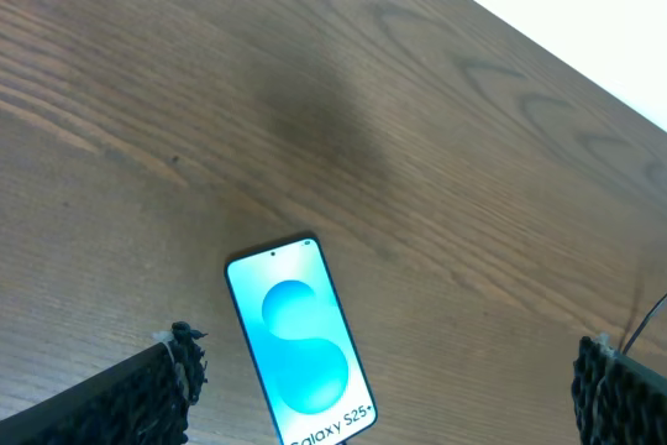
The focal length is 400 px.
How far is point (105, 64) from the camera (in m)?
0.294
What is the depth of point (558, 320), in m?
0.434
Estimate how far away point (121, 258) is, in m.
0.272
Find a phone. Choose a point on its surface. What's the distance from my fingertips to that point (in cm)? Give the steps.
Where the fingertips would meet: pixel (387, 365), depth ~ 9.5 cm
Phone: pixel (293, 322), depth ~ 30.3 cm
Ahead = object depth - fingertip depth = 30.3 - 9.5 = 20.8 cm
Right of the fingertips ~ -7.3 cm
Down from the fingertips ~ 4.1 cm
Distance = sqrt(ahead**2 + right**2 + down**2) = sqrt(20.8**2 + (-7.3)**2 + 4.1**2) = 22.4 cm
